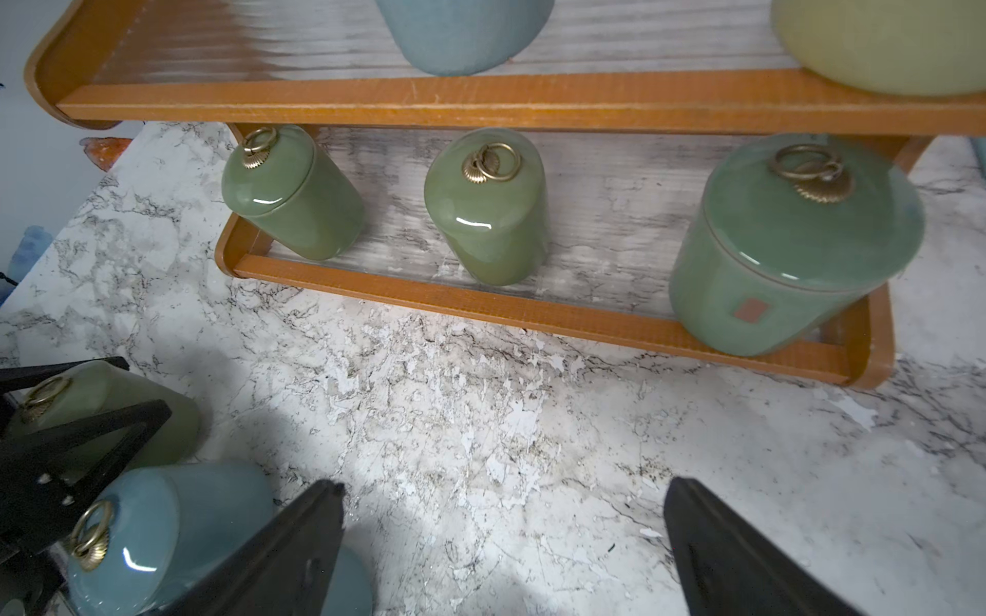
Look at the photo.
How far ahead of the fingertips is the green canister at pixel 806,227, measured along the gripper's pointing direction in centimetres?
Approximately 7.6 centimetres

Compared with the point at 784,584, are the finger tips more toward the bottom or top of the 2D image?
Top

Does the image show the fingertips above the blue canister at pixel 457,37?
No

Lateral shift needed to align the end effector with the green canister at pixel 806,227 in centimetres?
12.4 centimetres right

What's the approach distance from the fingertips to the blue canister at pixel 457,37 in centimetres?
Approximately 9.8 centimetres

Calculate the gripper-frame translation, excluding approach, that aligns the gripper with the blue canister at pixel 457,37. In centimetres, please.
1.6 centimetres left / 11.5 centimetres up

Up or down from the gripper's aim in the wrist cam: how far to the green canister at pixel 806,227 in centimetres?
5.2 centimetres up

